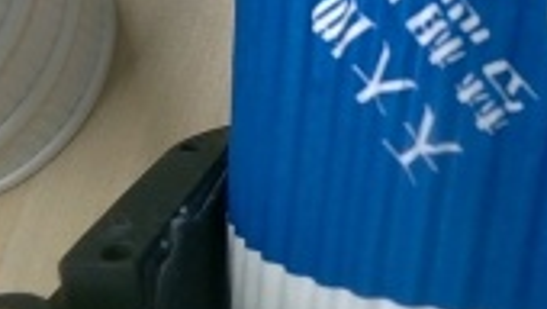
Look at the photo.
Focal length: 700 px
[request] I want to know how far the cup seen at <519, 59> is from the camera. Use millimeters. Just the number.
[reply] 45
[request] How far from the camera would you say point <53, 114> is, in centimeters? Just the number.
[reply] 16.2
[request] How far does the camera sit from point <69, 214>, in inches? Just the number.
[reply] 6.5
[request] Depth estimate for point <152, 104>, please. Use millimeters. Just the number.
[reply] 167
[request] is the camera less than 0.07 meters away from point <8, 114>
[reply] No.
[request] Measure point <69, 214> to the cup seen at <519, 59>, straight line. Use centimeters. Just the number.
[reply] 13.6
